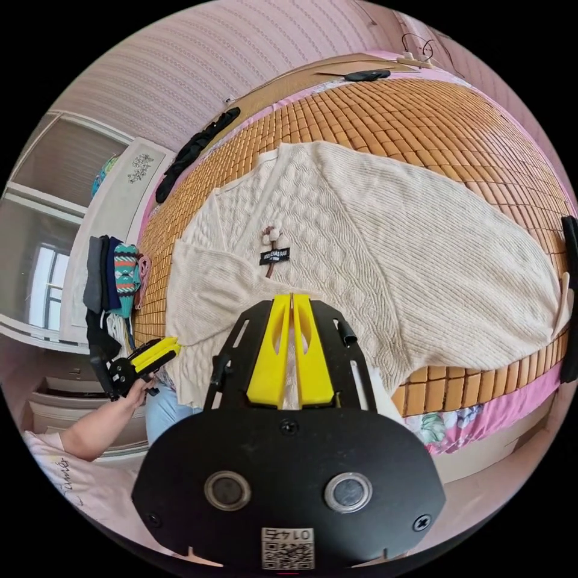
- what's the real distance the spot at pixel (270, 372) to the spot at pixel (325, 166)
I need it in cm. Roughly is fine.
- Best guess: 27 cm.
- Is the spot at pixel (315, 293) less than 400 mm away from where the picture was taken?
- yes
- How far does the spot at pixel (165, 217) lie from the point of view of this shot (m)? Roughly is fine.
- It's roughly 0.58 m from the lens.
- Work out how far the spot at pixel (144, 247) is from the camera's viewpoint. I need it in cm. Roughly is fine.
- I'd say 72 cm.
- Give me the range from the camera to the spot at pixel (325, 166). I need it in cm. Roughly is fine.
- The depth is 21 cm.
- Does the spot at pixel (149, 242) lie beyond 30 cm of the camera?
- yes
